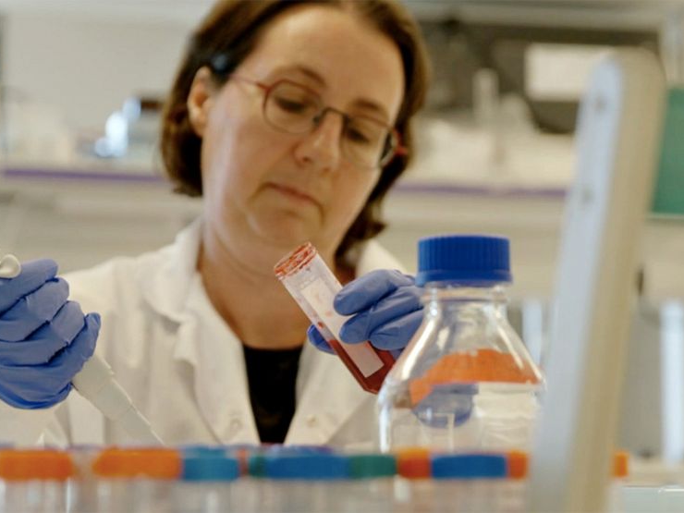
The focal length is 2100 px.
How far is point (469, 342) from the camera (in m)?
1.21
